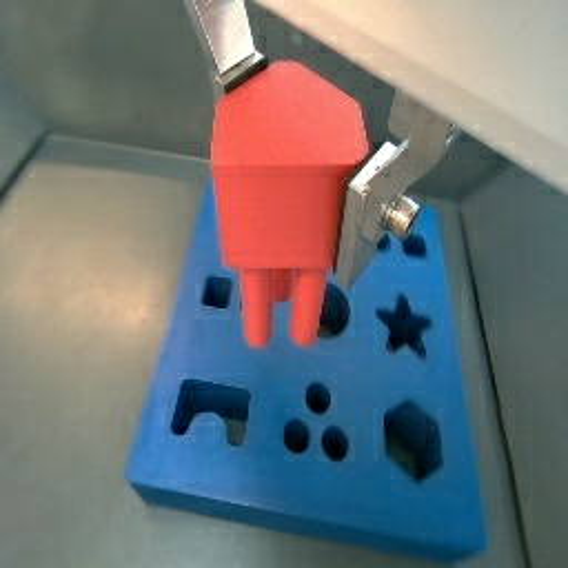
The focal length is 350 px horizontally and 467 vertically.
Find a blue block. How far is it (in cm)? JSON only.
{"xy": [360, 435], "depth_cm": 24.0}
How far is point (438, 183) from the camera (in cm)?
41.9
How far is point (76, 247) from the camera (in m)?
0.371
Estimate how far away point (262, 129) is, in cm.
11.5
